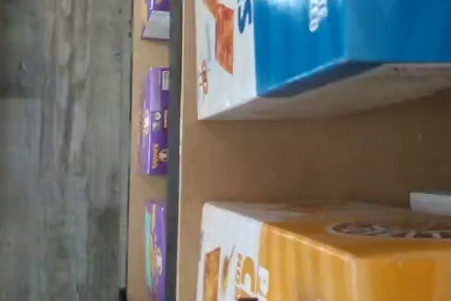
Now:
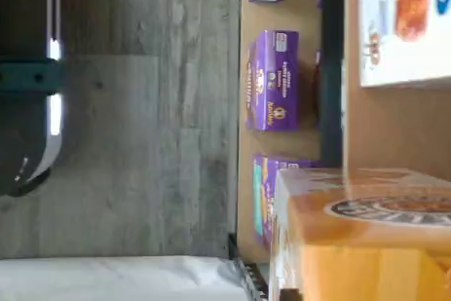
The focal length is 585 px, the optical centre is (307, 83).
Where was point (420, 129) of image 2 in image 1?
[266, 164]
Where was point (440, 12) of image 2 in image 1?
[241, 30]
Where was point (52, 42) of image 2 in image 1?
out of view
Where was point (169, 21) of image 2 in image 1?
[53, 61]
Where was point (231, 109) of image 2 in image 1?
[123, 154]
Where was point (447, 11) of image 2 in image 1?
[245, 28]
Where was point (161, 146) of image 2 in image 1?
[43, 196]
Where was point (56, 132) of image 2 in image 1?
out of view
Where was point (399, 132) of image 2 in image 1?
[243, 169]
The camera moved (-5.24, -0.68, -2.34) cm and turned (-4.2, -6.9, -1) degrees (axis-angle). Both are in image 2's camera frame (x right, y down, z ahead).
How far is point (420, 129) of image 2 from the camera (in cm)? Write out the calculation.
Same point in image 1: (266, 164)
Lens distortion: small
Without the rotation = (266, 164) rotated by (4.2, 6.9, 1) degrees = (336, 120)
Disparity in x = 336 - 420 = -84 px
Pixels from centre = 336 - 307 = 29 px
Depth = (focal length * move right - pixels from centre * move ahead) / disparity = (585 * (-5.24) - 29 * (-2.34)) / (-84) = (-3065.4 - (-67.86)) / (-84) = -2997.54 / (-84) = 35.7 cm
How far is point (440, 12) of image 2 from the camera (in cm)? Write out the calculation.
Same point in image 1: (241, 30)
Lens distortion: small
Without the rotation = (241, 30) rotated by (4.2, 6.9, 1) degrees = (313, -14)
Disparity in x = 313 - 440 = -127 px
Pixels from centre = 313 - 307 = 6 px
Depth = (focal length * move right - pixels from centre * move ahead) / disparity = (585 * (-5.24) - 6 * (-2.34)) / (-127) = (-3065.4 - (-14.04)) / (-127) = -3051.36 / (-127) = 24.0 cm
